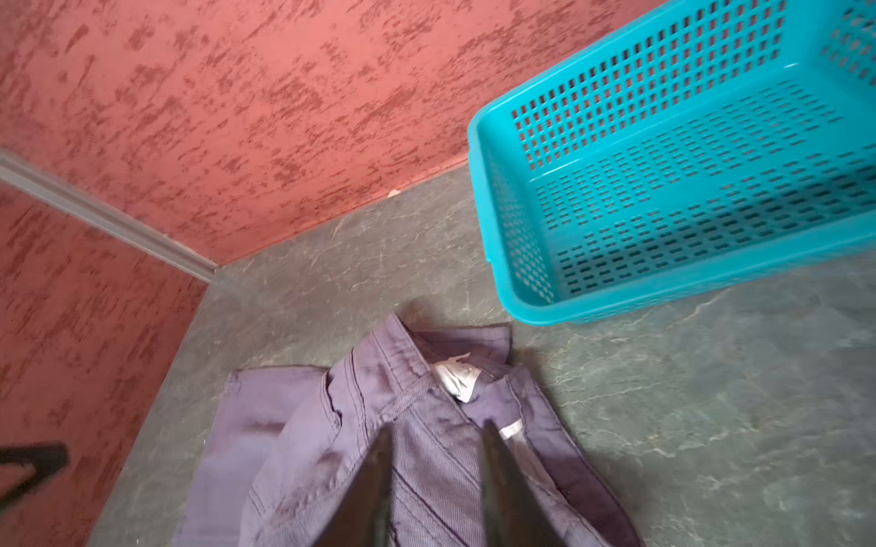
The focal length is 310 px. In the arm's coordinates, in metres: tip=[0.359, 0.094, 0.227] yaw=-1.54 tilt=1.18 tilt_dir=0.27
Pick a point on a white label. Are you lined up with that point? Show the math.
White label: pixel (457, 379)
Going straight down, the gripper lands at: (564, 489)
Error right in the picture ≈ -0.064 m
Error up in the picture ≈ 0.075 m
Picture right, in the arm's axes = (cos(yaw), sin(yaw)) = (cos(-1.54), sin(-1.54)) = (0.031, -1.000)
Picture up, in the arm's axes = (-sin(yaw), cos(yaw)) = (1.000, 0.031)
Move = error right × picture right + error up × picture up = -0.064 × (0.031, -1.000) + 0.075 × (1.000, 0.031) = (0.073, 0.066) m
Target = tip + move = (0.359, 0.094) + (0.073, 0.066) = (0.432, 0.160) m
Length of the move = √(0.073² + 0.066²) = 0.098 m
Lined up (within 0.02 m)? 0.098 ≥ 0.02, so no
